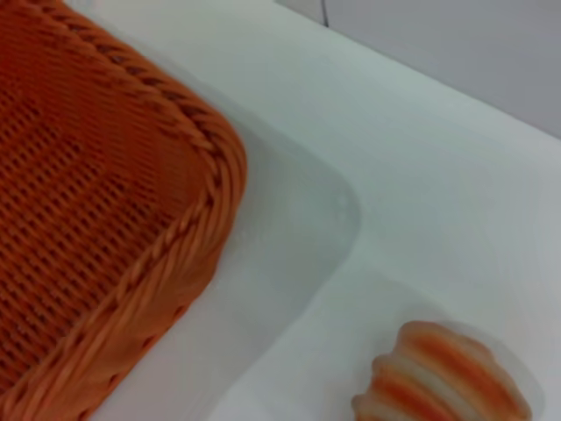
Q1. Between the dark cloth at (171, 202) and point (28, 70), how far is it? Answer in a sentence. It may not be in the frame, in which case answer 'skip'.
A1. skip

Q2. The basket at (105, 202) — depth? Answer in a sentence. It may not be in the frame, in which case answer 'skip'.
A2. I'd estimate 29.8 cm.

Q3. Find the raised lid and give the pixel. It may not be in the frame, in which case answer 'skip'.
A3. skip

